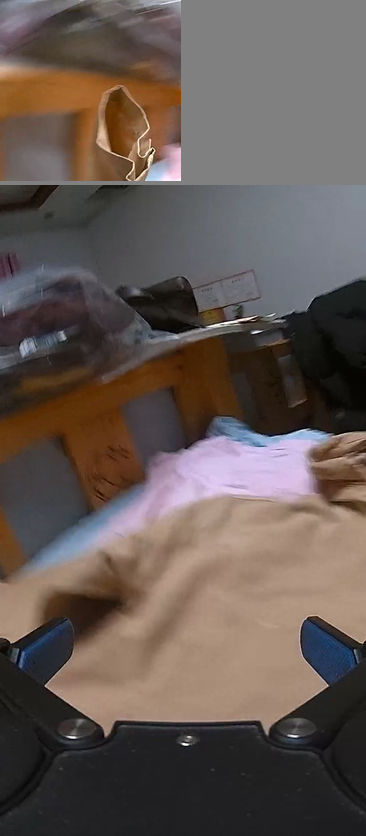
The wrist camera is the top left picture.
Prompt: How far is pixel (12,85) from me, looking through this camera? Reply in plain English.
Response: The distance between the lens and pixel (12,85) is 11.3 inches.

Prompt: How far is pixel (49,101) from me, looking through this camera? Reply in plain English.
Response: The distance between the lens and pixel (49,101) is 13.1 inches.

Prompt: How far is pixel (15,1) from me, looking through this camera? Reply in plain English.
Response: The distance between the lens and pixel (15,1) is 11.2 inches.

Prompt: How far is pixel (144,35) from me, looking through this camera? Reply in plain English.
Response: The distance between the lens and pixel (144,35) is 16.0 inches.

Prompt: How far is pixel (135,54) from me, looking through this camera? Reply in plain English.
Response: The distance between the lens and pixel (135,54) is 16.9 inches.

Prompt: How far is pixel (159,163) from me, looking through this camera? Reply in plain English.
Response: The distance between the lens and pixel (159,163) is 21.7 inches.

